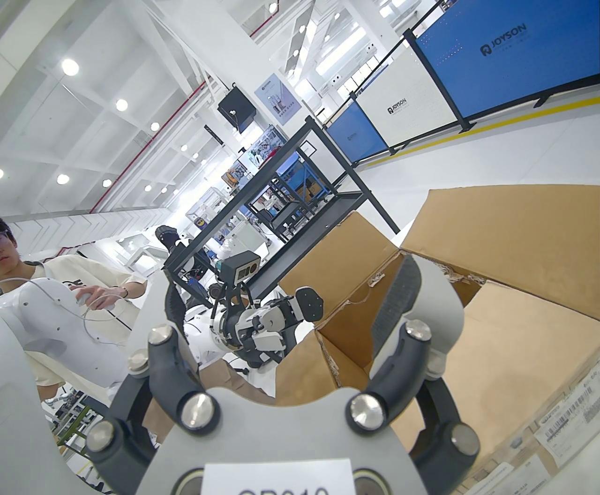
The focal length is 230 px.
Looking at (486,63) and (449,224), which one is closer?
(449,224)

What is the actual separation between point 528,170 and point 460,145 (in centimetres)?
106.7

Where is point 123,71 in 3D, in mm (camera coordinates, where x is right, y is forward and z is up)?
(-3401, 4099, 3490)

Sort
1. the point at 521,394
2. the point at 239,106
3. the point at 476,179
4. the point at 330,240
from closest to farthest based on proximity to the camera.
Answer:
the point at 521,394 → the point at 330,240 → the point at 476,179 → the point at 239,106

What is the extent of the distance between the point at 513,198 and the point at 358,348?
36.3cm

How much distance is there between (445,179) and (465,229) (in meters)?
2.101

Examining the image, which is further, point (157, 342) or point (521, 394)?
point (521, 394)

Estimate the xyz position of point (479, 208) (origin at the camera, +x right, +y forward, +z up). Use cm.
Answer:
(26.0, 30.6, 5.4)

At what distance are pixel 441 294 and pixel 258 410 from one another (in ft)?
0.229

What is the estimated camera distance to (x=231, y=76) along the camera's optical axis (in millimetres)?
3570

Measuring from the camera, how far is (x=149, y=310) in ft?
0.296

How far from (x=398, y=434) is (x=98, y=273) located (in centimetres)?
110.1

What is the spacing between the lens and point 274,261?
111.4 cm

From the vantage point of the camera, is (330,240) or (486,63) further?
(486,63)

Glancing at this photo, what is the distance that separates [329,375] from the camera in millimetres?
334

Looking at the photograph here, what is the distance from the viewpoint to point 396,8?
405.5 centimetres

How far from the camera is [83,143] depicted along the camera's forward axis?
170.28 inches

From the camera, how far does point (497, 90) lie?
1.902 meters

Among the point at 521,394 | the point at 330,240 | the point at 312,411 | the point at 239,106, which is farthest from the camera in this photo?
the point at 239,106

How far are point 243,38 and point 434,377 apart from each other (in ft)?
16.017

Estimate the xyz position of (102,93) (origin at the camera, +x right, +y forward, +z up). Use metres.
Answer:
(-3.779, 4.063, 3.023)

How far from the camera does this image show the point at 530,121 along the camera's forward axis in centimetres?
165.1

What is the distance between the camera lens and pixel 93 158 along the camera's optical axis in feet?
15.479
